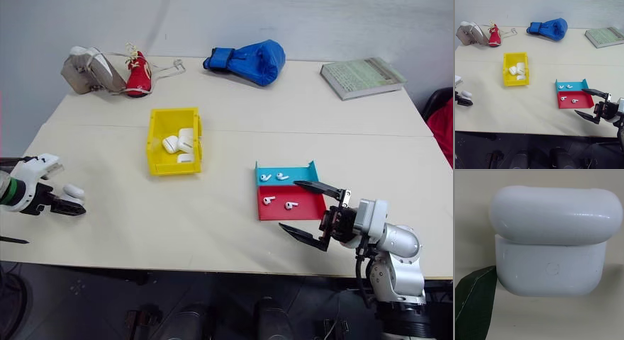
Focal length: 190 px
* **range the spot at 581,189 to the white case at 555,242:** 2.3 centimeters
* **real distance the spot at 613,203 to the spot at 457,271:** 9.2 centimeters
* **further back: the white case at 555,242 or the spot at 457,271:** the spot at 457,271
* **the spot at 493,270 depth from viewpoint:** 8.8 centimeters
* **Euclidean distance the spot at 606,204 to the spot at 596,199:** 0.4 centimeters
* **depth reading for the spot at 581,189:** 7.4 centimeters
